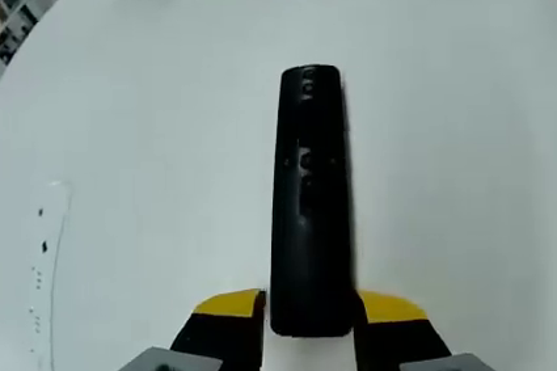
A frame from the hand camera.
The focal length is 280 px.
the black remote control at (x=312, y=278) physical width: 0.039 meters
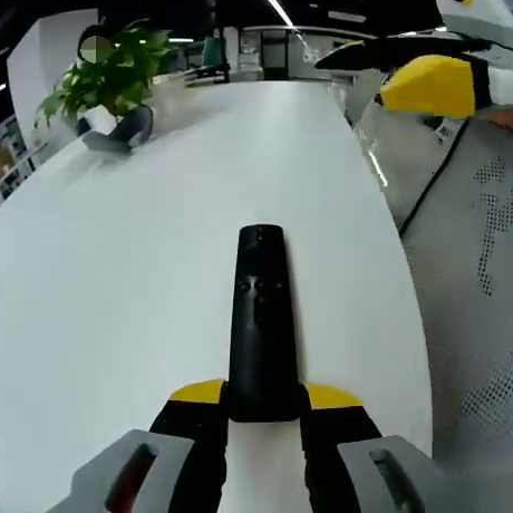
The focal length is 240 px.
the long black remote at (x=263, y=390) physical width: 0.035 meters
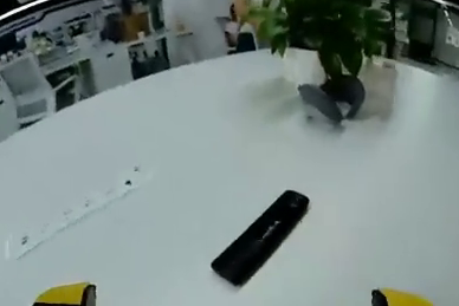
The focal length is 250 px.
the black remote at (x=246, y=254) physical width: 0.042 meters
